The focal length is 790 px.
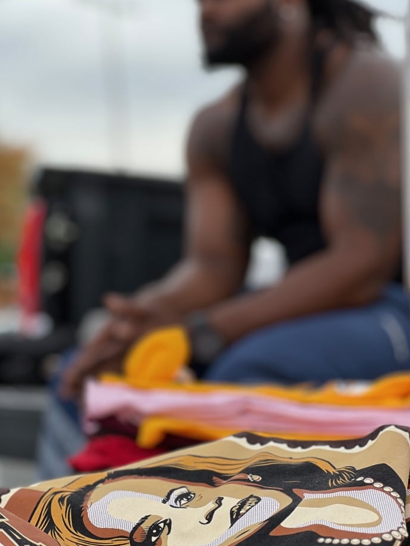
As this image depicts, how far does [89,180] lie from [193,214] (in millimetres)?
1565

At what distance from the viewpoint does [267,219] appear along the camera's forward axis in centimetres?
137

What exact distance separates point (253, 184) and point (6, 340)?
3.38 feet

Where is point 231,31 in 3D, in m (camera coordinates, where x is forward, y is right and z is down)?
(1.26, 0.04, -0.39)

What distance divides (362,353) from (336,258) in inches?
6.9

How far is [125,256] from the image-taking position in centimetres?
304

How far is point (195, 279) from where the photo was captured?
1425 mm

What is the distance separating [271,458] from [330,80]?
958 mm

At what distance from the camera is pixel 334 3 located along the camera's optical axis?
1.27 meters

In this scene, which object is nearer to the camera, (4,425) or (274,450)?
(274,450)

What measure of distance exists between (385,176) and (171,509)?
893mm

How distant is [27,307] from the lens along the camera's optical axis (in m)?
2.89

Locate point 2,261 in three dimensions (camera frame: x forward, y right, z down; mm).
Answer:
(4362, -1121, -61)

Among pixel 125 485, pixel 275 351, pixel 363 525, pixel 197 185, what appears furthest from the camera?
pixel 197 185

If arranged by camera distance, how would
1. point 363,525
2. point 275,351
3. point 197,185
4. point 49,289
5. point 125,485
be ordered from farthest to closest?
point 49,289
point 197,185
point 275,351
point 125,485
point 363,525

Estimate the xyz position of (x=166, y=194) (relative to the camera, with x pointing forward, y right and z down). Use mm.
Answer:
(3090, -149, -309)

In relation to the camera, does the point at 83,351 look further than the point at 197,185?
No

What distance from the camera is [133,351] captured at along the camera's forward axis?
3.20ft

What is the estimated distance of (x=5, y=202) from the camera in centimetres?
544

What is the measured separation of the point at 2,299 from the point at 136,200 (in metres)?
1.28

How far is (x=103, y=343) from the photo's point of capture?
3.44 ft

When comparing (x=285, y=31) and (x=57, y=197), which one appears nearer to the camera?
(x=285, y=31)

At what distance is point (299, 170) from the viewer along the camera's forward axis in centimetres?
128
